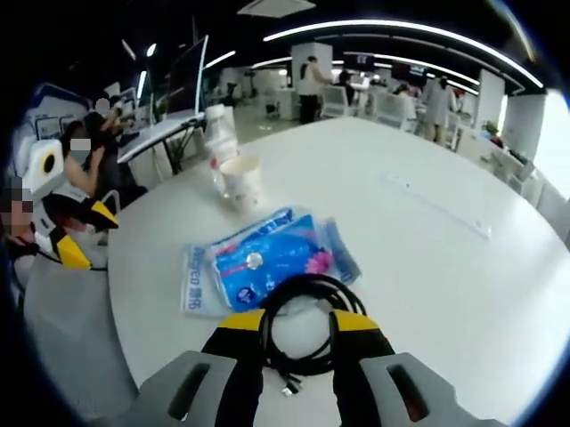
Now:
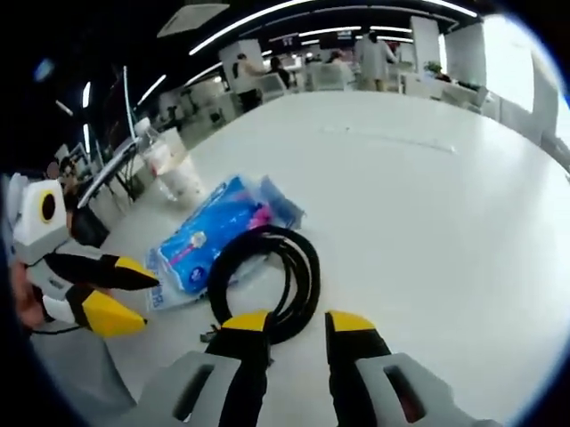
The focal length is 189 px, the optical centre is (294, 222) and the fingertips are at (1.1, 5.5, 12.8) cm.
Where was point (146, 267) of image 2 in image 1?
[187, 265]
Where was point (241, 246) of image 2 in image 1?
[296, 285]
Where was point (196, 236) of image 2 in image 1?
[252, 256]
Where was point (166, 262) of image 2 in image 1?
[217, 273]
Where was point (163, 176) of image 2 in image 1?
[226, 176]
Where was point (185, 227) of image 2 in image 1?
[244, 245]
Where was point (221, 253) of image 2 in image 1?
[275, 287]
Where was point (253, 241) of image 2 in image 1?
[311, 284]
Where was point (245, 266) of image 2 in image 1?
[295, 303]
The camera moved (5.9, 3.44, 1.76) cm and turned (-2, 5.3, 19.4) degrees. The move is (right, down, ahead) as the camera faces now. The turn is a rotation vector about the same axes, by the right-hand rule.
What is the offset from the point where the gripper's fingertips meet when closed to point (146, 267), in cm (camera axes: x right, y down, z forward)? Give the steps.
Match in image 1: (187, 265)
Lens distortion: too large to triangulate
Estimated depth ≈ 18.2 cm
Right of the camera ≈ -18.9 cm
Down from the camera ≈ 5.8 cm
From the fingertips = (right, down, depth) - fingertips = (-18.9, 5.8, 18.2) - (1.1, 5.5, 12.8) = (-20.0, 0.3, 5.4) cm
If I closed now, would that point be between the fingertips? no
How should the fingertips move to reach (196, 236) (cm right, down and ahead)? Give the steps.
Match in image 1: (252, 256)
Lens distortion: too large to triangulate
Estimated depth ≈ 19.2 cm
Right of the camera ≈ -11.0 cm
Down from the camera ≈ 1.6 cm
From the fingertips = (right, down, depth) - fingertips = (-11.0, 1.6, 19.2) - (1.1, 5.5, 12.8) = (-12.1, -3.9, 6.4) cm
If I closed now, would that point be between the fingertips? no
